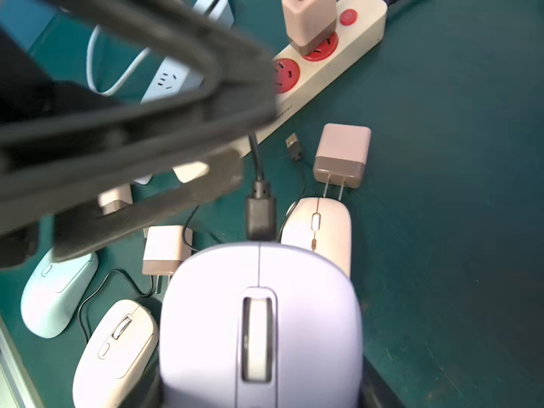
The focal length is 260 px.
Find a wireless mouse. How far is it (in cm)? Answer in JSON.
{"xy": [259, 346], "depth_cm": 6.7}
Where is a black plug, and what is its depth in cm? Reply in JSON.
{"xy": [260, 218], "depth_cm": 9.2}
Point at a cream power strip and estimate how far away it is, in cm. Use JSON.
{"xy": [322, 59], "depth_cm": 24.0}
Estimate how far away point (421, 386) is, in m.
0.185
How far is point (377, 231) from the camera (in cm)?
21.9
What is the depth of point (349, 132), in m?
0.220
